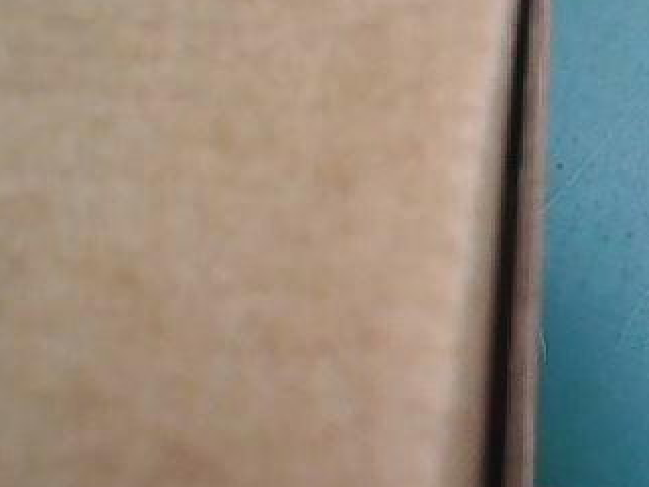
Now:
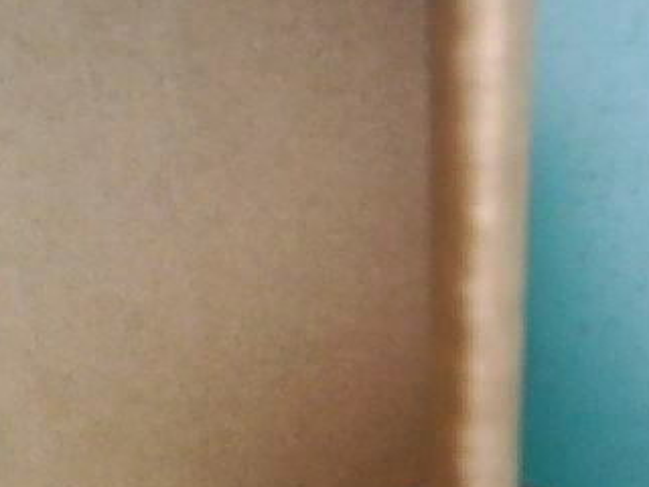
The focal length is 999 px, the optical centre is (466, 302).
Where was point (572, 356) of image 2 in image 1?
out of view
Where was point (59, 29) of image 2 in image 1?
out of view
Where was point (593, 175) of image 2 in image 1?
out of view
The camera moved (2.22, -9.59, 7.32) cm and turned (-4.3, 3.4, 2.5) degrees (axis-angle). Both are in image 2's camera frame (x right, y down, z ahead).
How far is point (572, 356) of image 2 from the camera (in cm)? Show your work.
In image 1: out of view, so can't triangulate
Estimated depth ≈ 23.6 cm
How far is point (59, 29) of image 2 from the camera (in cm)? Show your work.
In image 1: out of view, so can't triangulate
Estimated depth ≈ 16.0 cm
